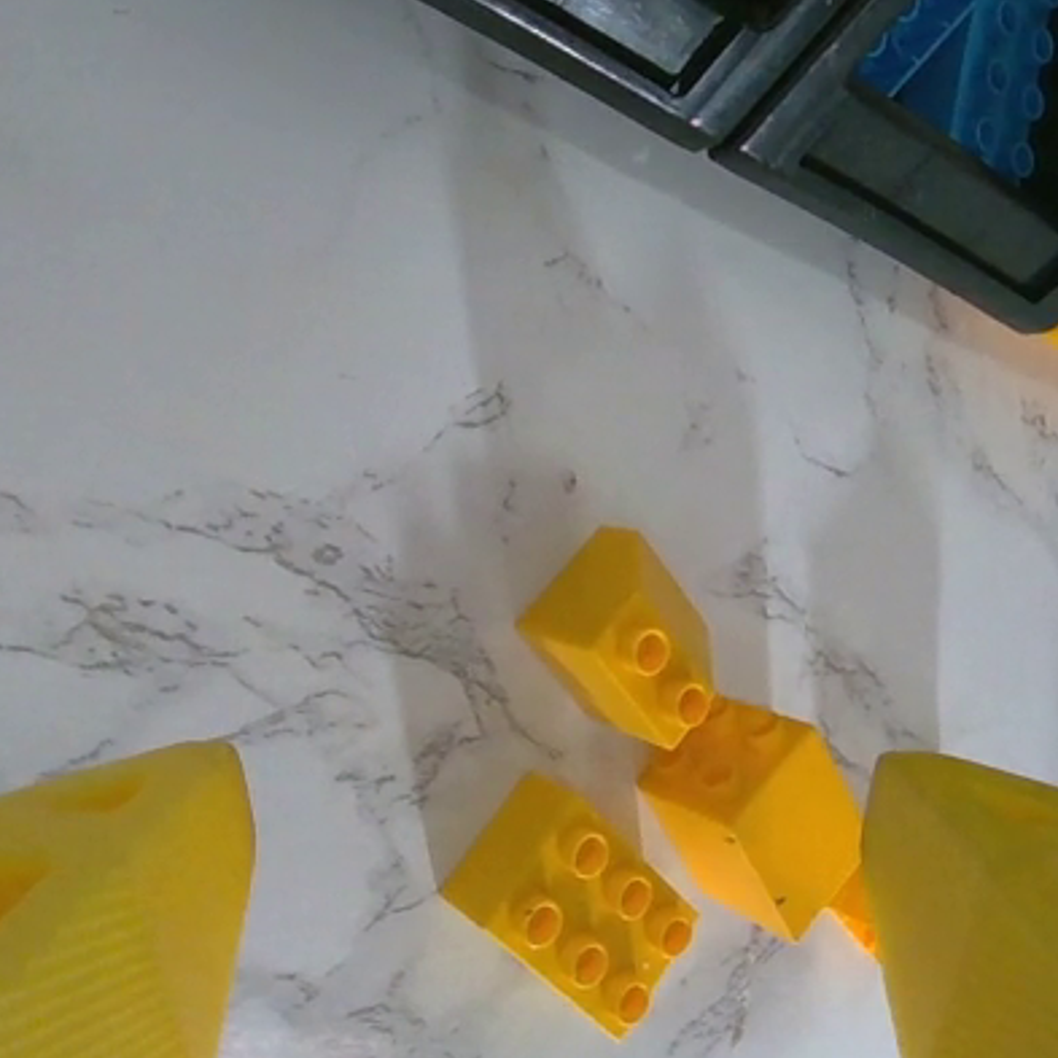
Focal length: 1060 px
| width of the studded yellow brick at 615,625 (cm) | 4.2 |
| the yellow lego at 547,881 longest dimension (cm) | 5.1 |
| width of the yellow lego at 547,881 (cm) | 3.0 |
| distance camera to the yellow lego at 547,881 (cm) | 20.9 |
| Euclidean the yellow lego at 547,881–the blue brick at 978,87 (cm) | 22.1 |
